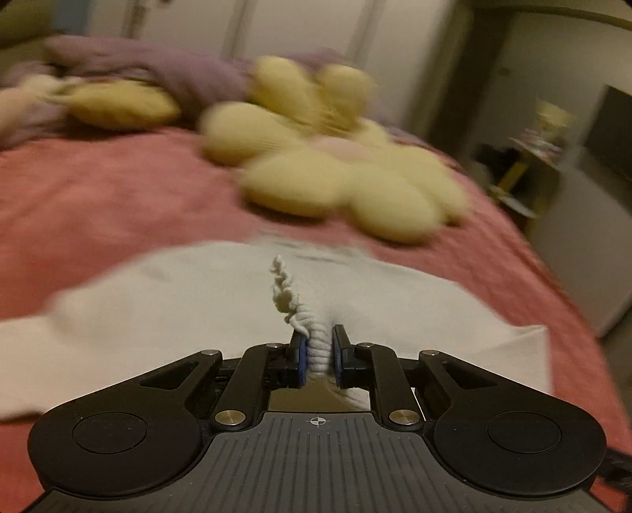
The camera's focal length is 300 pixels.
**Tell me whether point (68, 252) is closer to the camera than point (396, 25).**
Yes

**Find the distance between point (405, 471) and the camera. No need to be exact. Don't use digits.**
Forty-four millimetres

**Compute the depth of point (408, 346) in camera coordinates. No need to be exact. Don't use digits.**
Two hundred sixty-six millimetres

